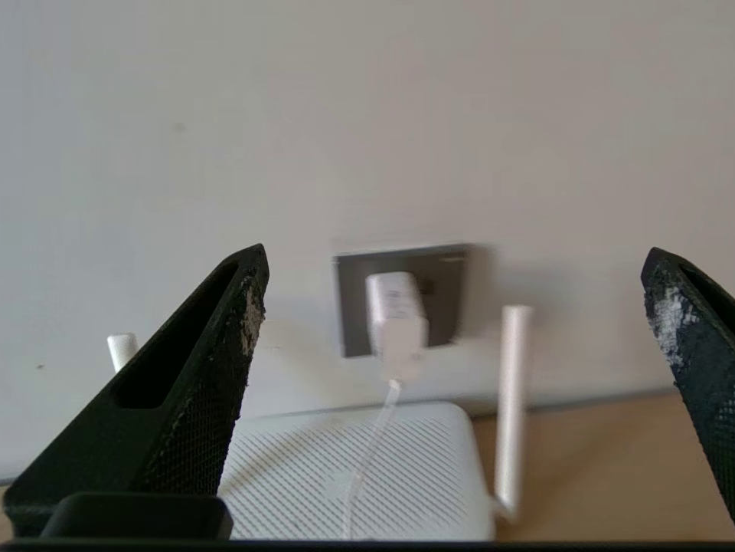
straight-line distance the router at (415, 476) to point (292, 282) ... 17 centimetres
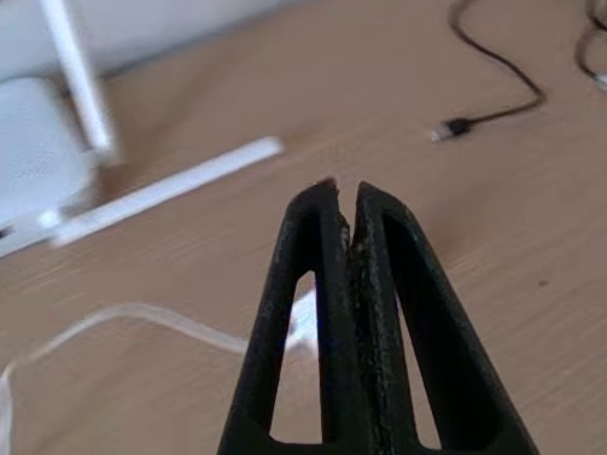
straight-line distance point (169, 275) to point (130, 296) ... 3 centimetres
